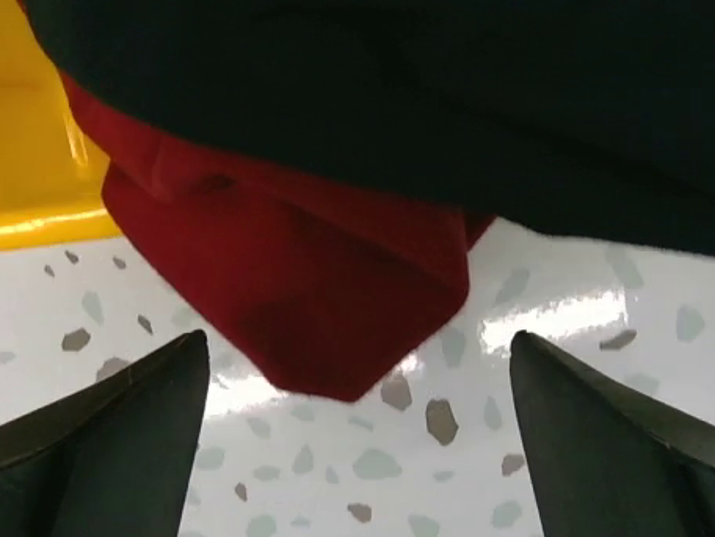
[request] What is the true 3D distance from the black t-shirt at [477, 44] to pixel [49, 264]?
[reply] about 0.21 metres
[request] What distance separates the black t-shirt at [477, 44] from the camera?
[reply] about 0.09 metres
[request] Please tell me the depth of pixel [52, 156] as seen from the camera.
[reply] about 0.21 metres
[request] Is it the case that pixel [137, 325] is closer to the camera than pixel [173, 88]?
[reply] no
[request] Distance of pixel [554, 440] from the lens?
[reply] about 0.12 metres
